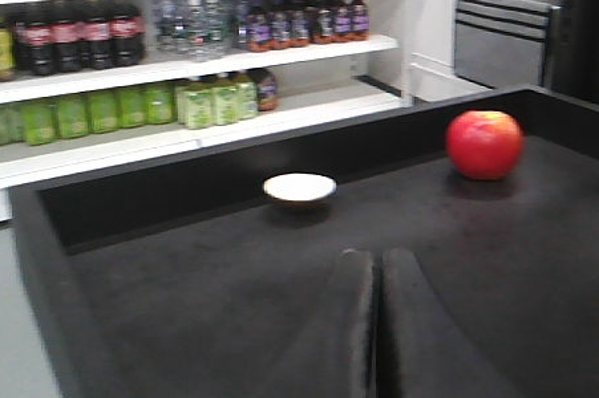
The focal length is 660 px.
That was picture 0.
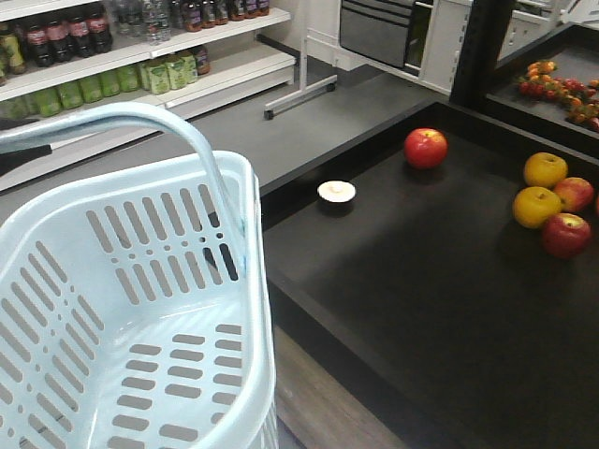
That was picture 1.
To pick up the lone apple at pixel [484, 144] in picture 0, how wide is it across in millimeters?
96 millimetres
